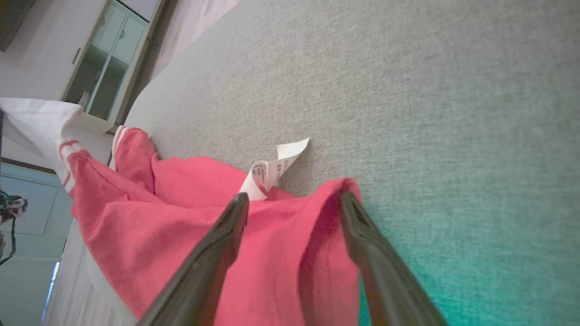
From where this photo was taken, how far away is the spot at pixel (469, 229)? 8.3 centimeters.
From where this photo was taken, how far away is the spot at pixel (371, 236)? 7.9 centimeters.
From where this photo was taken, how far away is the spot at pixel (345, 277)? 9.9 centimeters.
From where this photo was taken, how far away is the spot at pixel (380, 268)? 6.8 centimeters.
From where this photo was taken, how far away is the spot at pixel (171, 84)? 34.7 centimeters.
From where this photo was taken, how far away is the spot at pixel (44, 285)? 176.8 centimeters.
